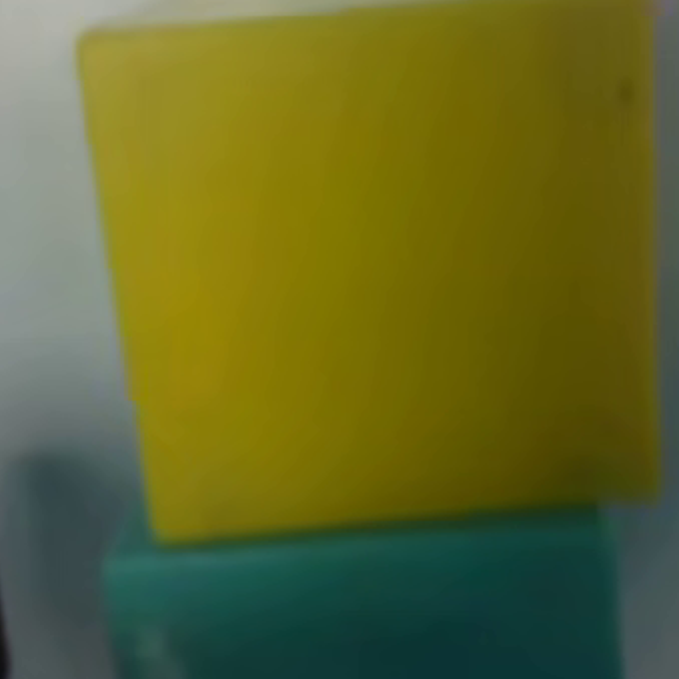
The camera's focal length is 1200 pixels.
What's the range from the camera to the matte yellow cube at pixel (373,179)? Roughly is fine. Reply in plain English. About 4 inches.
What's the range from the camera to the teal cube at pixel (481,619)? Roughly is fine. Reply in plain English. About 4 inches.
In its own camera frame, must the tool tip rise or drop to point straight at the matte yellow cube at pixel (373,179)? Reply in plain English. Go up to aim at the matte yellow cube at pixel (373,179).
